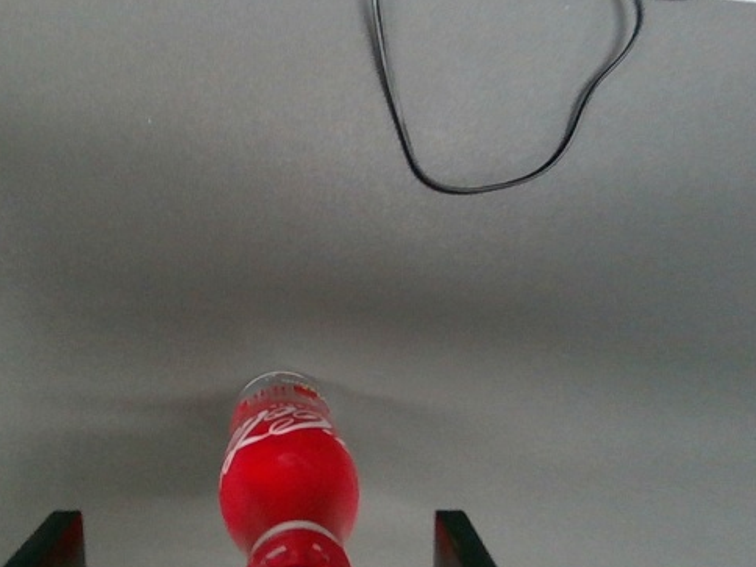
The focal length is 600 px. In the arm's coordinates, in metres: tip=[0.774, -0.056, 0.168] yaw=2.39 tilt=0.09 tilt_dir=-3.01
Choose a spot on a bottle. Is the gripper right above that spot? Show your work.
Bottle: pixel (288, 475)
Spot straight below the gripper: (253, 475)
Error right in the picture ≈ 0.011 m
Error up in the picture ≈ 0.000 m
Picture right, in the arm's axes = (cos(yaw), sin(yaw)) = (cos(2.39), sin(2.39)) = (-0.731, 0.683)
Picture up, in the arm's axes = (-sin(yaw), cos(yaw)) = (-0.683, -0.731)
Move = error right × picture right + error up × picture up = 0.011 × (-0.731, 0.683) + 0.000 × (-0.683, -0.731) = (-0.008, 0.008) m
Goal = tip + move = (0.774, -0.056) + (-0.008, 0.008) = (0.766, -0.048) m
Length of the move = √((-0.008)² + 0.008²) = 0.011 m
Lined up (within 0.02 m)? 0.011 < 0.02, so yes
